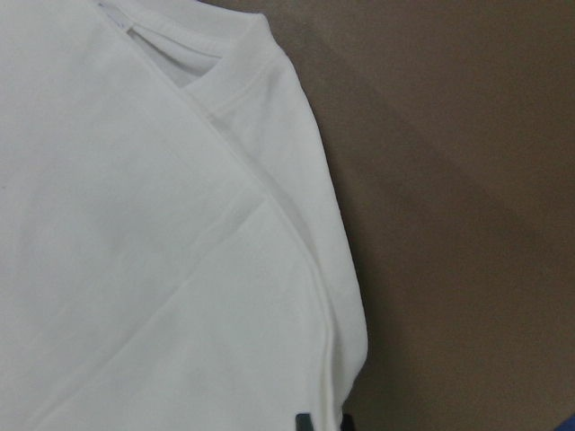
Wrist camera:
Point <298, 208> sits 207 mm from the camera.
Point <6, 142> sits 254 mm from the camera.
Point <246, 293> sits 210 mm from the camera.
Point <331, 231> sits 197 mm from the camera.
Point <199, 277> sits 221 mm from the camera.
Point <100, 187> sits 239 mm from the camera.
